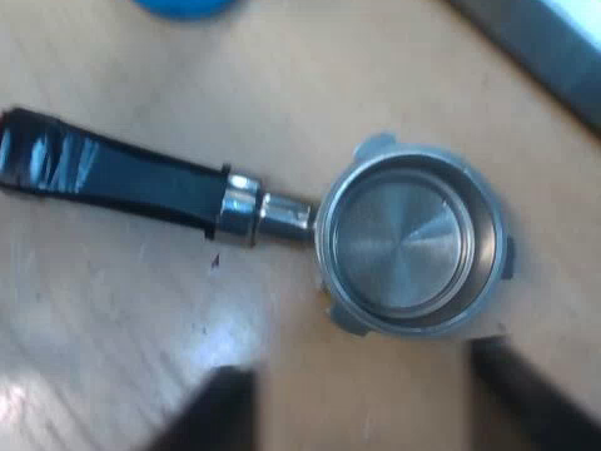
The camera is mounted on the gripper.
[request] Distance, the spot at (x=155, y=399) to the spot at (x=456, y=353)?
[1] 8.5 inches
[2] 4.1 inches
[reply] 2
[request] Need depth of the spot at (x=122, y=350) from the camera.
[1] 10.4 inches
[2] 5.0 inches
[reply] 1
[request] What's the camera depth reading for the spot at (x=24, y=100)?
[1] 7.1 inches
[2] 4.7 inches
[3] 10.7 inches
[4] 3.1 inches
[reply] 3
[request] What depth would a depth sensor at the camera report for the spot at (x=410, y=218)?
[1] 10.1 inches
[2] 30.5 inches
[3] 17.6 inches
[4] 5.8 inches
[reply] 1
